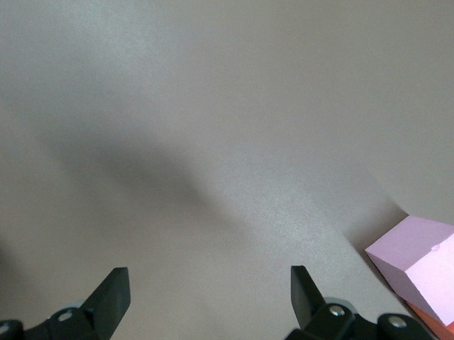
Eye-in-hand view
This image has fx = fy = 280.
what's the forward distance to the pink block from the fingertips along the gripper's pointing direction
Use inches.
2.5 inches
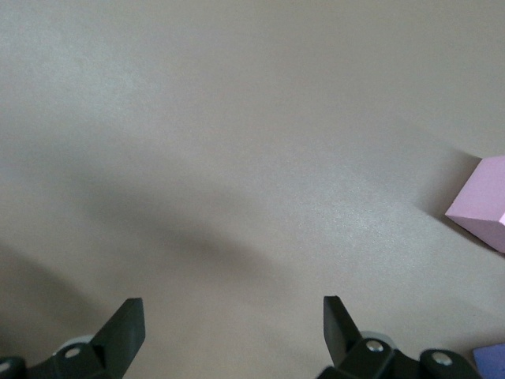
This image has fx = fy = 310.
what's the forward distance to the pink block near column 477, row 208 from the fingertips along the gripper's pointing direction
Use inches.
3.1 inches
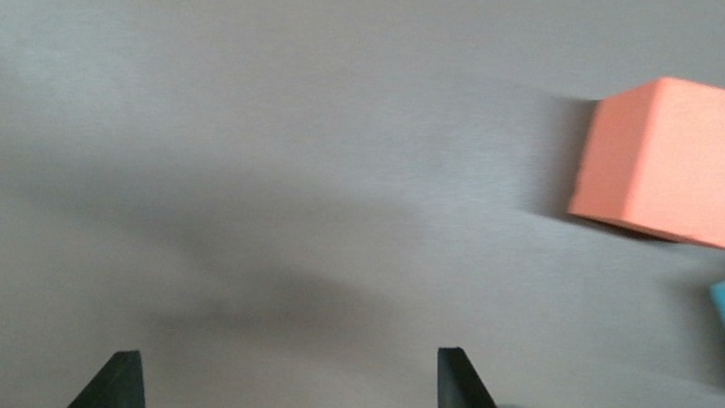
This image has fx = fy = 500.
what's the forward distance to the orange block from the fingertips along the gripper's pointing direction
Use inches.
1.7 inches
